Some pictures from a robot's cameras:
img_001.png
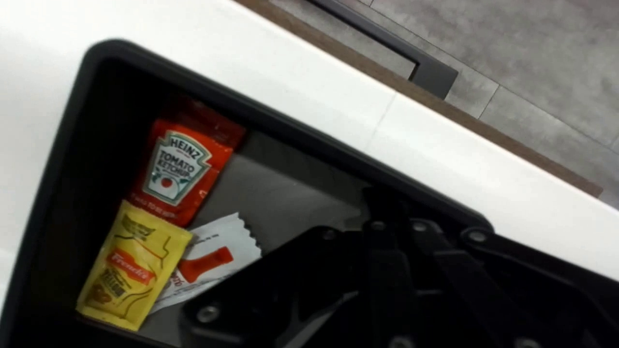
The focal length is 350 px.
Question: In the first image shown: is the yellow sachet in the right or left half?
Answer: Left

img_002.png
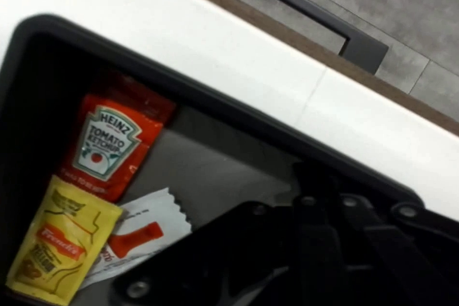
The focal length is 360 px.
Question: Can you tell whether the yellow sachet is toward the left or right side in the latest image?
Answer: Left

